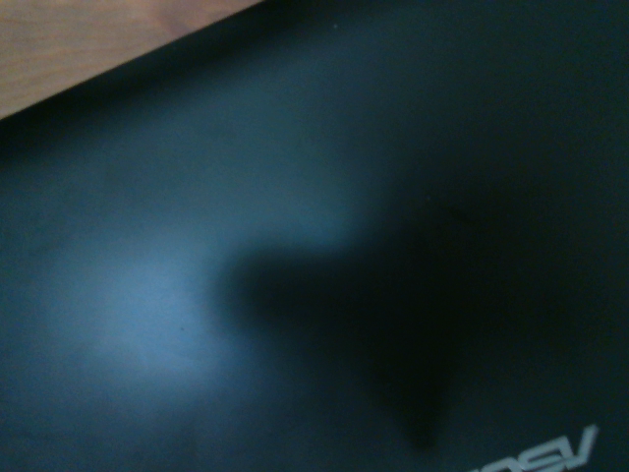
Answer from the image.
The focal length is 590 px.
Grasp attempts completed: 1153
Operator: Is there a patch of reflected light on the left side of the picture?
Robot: Yes, there is.
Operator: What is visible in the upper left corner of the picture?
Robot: A wooden surface
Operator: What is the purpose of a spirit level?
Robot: A spirit level is used to check whether a surface is horizontal or vertical.
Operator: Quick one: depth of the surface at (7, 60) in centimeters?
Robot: 18.8
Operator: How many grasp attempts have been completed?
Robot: 1153 grasp attempts
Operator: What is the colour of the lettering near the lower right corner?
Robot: The lettering is silver-grey.
